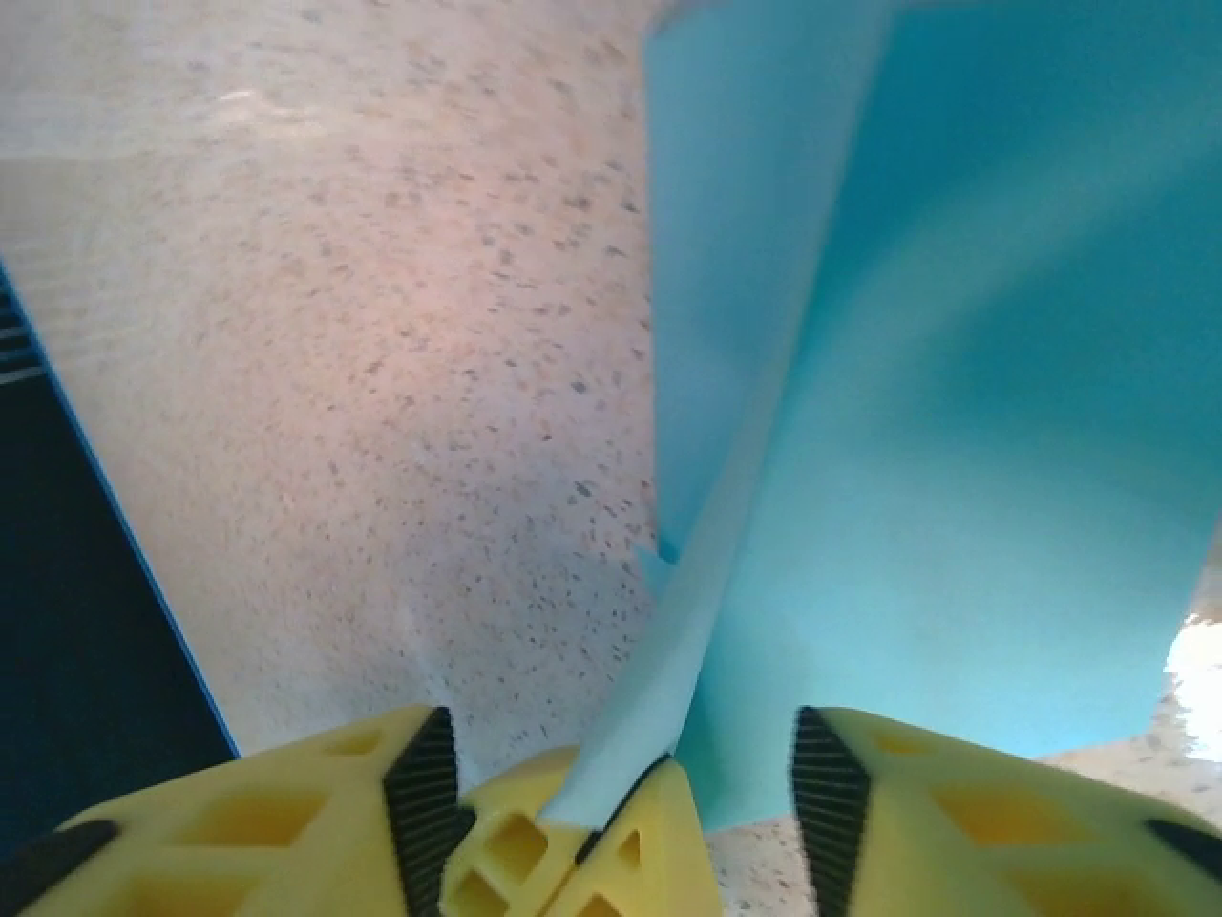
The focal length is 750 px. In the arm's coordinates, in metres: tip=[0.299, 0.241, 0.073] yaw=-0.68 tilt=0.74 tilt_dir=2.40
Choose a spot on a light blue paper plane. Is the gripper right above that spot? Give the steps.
Light blue paper plane: at (974, 516)
Where the gripper would land: (861, 549)
Offset right in the picture: about 0.018 m
Offset up in the picture: about 0.012 m
Picture right, in the arm's axes = (cos(yaw), sin(yaw)) = (cos(-0.68), sin(-0.68)) = (0.778, -0.629)
Picture up, in the arm's axes = (-sin(yaw), cos(yaw)) = (0.629, 0.778)
Move = offset right * picture right + offset up * picture up = 0.018 * (0.778, -0.629) + 0.012 * (0.629, 0.778) = (0.022, -0.002) m
New position = tip + move = (0.299, 0.241) + (0.022, -0.002) = (0.321, 0.239) m
Length of the move = sqrt(0.022^2 + (-0.002)^2) = 0.022 m
Lined up (within 0.02 m)? 0.022 >= 0.02, so no
